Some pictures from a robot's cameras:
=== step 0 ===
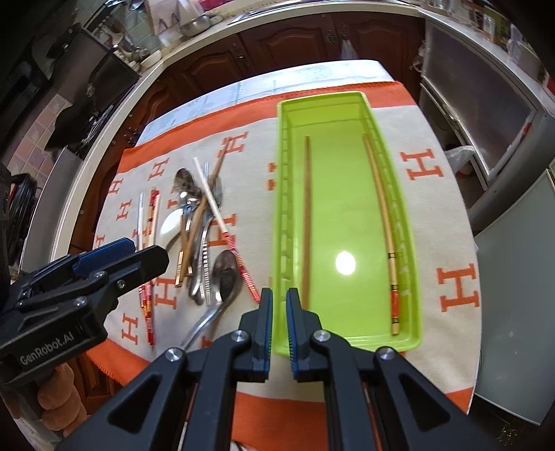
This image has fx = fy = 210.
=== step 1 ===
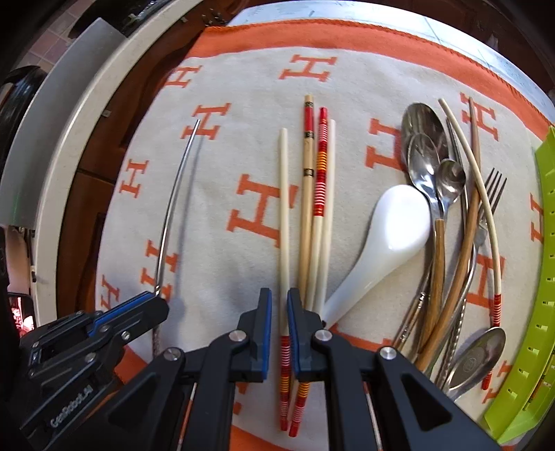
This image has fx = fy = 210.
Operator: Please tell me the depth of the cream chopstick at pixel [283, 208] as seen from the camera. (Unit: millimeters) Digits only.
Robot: 136
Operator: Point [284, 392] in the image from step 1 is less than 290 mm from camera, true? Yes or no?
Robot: Yes.
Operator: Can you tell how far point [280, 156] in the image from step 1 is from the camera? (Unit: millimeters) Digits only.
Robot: 142
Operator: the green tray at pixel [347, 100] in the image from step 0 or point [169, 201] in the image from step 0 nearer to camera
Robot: green tray at pixel [347, 100] in the image from step 0
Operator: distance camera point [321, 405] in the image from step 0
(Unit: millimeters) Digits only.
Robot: 150
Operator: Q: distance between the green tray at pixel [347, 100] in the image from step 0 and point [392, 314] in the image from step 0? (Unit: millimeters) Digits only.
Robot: 255
